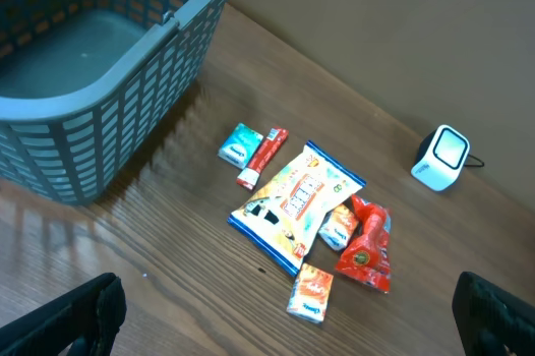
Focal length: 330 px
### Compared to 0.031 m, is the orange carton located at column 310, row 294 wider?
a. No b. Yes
b

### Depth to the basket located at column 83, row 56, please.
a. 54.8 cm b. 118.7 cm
a

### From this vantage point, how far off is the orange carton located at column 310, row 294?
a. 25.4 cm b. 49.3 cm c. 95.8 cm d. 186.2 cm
b

